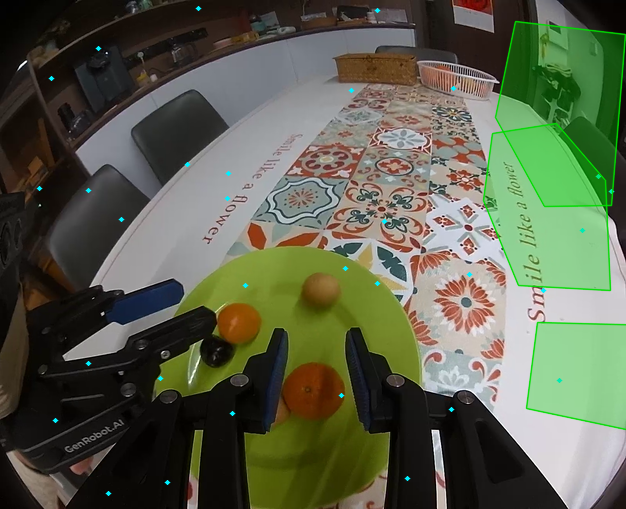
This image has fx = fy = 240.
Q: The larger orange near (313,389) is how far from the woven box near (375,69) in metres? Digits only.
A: 0.81
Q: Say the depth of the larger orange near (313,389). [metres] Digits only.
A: 0.13
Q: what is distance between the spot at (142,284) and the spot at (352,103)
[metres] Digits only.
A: 0.56
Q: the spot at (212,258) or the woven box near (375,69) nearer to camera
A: spot at (212,258)
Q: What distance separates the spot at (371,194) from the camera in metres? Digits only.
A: 0.27
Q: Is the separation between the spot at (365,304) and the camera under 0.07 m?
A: No
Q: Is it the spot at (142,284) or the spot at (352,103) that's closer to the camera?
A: spot at (142,284)
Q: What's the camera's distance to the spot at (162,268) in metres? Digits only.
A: 0.28
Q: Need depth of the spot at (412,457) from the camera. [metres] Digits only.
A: 0.04
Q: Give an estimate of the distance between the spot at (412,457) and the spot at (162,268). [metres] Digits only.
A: 0.33
